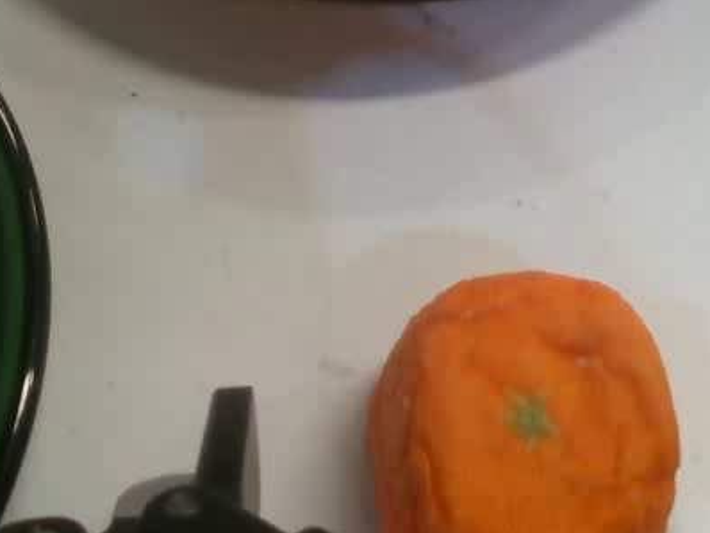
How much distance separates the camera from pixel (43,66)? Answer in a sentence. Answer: I'd estimate 10.5 in.
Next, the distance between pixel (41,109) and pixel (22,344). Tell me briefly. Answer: Roughly 2.9 in.
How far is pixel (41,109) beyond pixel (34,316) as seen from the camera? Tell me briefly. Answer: About 1.8 in further away.
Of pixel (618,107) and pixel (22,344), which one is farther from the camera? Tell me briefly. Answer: Probably pixel (618,107).
